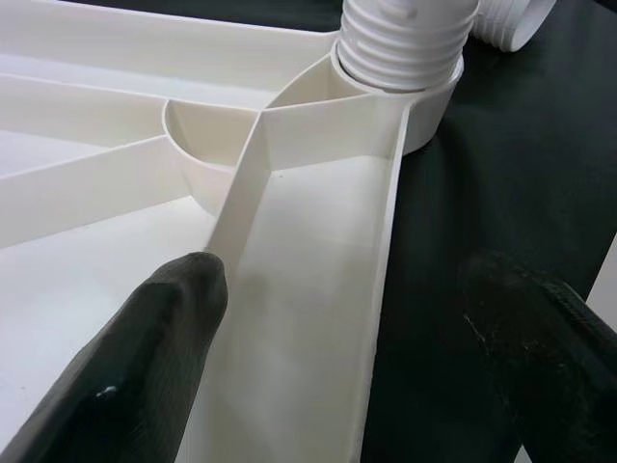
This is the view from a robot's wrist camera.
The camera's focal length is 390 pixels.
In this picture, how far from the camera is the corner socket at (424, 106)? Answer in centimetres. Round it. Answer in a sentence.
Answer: The camera is separated from the corner socket at (424, 106) by 17 cm.
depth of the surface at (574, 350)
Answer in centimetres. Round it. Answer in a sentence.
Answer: Along the camera's viewing axis, the surface at (574, 350) is 6 cm out.
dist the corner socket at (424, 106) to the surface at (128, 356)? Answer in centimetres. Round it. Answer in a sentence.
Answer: As the crow flies, the corner socket at (424, 106) to the surface at (128, 356) is 15 cm.
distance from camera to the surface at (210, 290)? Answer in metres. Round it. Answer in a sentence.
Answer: The surface at (210, 290) sits 0.09 m from the camera.
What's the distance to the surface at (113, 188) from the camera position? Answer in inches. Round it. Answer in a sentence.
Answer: Looking through the camera, the surface at (113, 188) is about 6 in away.
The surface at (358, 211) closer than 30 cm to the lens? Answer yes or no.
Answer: Yes
